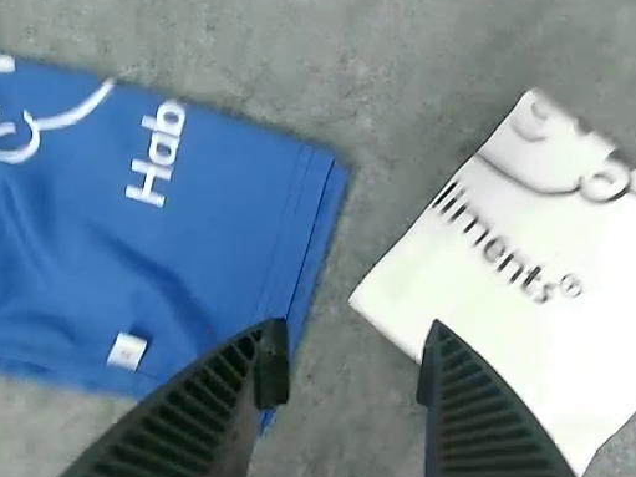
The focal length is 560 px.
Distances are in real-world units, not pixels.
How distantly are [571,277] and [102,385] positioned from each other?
242mm

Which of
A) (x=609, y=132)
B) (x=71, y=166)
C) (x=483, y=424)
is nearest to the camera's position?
(x=483, y=424)

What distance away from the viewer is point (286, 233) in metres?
0.285

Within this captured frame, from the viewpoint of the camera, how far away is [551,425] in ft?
0.916

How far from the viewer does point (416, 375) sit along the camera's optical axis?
0.978ft

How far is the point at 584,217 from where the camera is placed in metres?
0.290

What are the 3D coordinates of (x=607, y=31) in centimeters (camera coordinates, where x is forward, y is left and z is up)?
(31.1, -16.1, 11.5)

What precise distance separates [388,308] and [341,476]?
94mm

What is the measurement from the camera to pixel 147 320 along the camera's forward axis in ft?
0.900

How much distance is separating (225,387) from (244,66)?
21.8 centimetres

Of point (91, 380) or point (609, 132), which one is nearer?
point (91, 380)

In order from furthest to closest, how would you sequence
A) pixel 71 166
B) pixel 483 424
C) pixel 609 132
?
1. pixel 609 132
2. pixel 71 166
3. pixel 483 424

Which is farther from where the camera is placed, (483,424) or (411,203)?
(411,203)

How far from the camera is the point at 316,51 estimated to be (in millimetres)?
293

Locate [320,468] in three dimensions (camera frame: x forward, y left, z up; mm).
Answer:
(292, -1, -120)

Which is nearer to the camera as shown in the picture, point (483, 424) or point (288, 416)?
point (483, 424)

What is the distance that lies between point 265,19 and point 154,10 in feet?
0.181

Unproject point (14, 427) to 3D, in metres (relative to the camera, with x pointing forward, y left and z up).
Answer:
(0.277, 0.148, -0.092)

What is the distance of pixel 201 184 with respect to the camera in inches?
11.17

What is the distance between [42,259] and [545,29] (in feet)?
0.940

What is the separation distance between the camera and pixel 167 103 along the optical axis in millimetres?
281

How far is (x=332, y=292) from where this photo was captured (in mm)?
293

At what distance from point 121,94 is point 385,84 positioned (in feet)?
0.437
